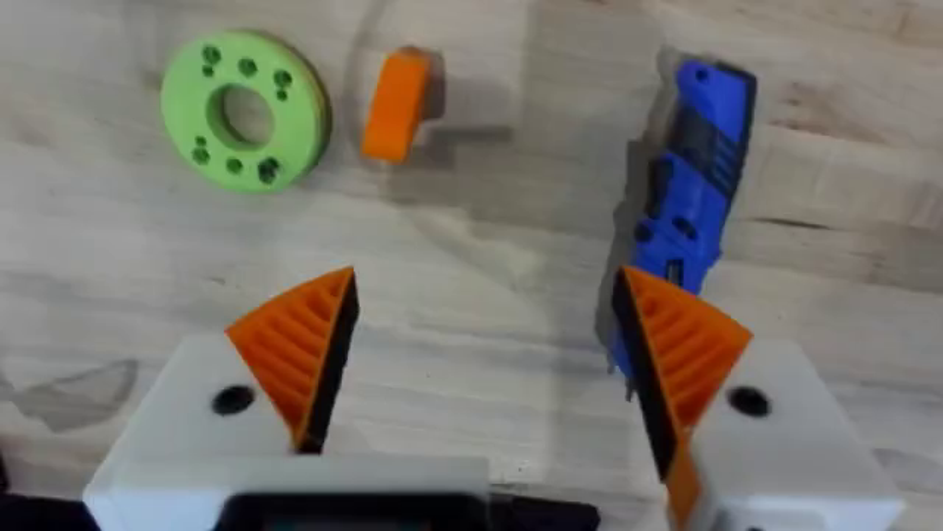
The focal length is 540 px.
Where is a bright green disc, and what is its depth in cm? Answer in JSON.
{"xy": [230, 59], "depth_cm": 29.0}
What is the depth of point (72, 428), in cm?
42.6
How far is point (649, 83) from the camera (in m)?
0.317
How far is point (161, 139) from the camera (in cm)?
32.8
